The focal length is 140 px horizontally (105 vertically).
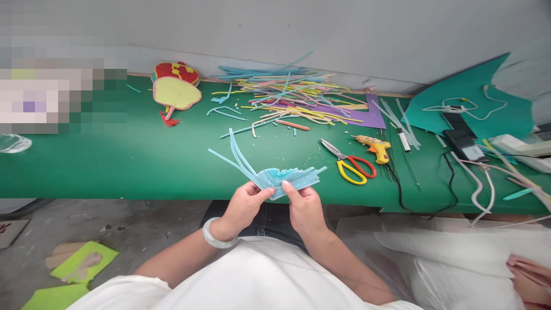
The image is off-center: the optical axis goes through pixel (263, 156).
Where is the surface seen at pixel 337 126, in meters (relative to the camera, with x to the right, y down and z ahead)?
(0.265, -0.141, 0.481)

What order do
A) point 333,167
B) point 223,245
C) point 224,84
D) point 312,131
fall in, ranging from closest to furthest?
point 223,245
point 333,167
point 312,131
point 224,84

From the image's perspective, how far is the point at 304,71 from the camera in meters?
0.521

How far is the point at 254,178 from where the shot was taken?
26.7 centimetres

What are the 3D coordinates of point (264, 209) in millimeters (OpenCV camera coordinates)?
(7, 244, 474)

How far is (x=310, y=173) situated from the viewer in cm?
25.4

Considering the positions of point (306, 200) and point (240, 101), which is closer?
point (306, 200)

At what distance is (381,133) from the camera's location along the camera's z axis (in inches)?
19.06

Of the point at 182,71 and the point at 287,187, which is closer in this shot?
the point at 287,187

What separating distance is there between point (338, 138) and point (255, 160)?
0.994ft

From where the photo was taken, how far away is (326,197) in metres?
0.364

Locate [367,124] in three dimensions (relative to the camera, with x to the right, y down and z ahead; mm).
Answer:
(385, -160, 498)

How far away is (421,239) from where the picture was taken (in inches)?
19.32

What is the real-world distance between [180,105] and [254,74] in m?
0.302

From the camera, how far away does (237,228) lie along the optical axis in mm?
228

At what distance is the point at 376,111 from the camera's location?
53.7 cm

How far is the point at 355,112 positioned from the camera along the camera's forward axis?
20.50 inches

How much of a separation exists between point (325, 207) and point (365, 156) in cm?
82.2

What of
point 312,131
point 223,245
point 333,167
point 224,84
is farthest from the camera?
point 224,84

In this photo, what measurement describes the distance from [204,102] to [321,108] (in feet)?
1.420

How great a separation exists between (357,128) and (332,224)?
0.905 metres

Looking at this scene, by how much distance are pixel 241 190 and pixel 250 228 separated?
10.14 inches

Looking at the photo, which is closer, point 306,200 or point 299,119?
point 306,200
